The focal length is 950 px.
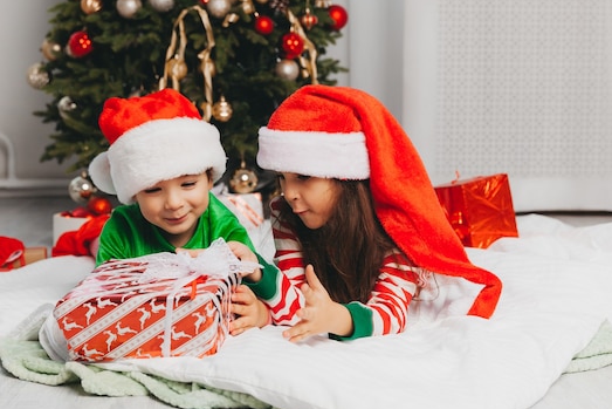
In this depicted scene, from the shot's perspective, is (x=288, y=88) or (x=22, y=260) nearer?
(x=22, y=260)

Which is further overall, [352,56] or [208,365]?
[352,56]

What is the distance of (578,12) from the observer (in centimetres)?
331

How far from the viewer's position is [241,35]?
2874 millimetres

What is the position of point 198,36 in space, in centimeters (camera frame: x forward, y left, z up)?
(273, 31, 48)

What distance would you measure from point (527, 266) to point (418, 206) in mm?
398

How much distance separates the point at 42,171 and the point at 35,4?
2.10 feet

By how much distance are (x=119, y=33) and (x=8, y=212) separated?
90 cm

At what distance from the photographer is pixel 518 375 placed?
1.33 meters

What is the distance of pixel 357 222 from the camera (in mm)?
1534

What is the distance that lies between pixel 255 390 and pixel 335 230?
373mm

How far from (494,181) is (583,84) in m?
1.25

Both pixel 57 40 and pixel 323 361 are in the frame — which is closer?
pixel 323 361

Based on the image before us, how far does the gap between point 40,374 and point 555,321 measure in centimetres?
81

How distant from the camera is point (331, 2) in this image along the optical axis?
3.35m

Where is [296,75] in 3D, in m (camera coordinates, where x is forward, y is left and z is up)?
(2.82, 0.03, 0.38)

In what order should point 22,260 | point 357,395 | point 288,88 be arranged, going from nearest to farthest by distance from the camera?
point 357,395 < point 22,260 < point 288,88

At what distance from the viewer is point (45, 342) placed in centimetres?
150

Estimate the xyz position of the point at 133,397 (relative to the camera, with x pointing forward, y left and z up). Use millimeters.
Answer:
(1340, 244, -274)

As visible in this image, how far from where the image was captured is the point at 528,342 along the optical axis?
1432mm

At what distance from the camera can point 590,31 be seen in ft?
10.9

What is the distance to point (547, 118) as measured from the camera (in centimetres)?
334

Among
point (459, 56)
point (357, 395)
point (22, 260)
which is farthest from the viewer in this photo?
point (459, 56)
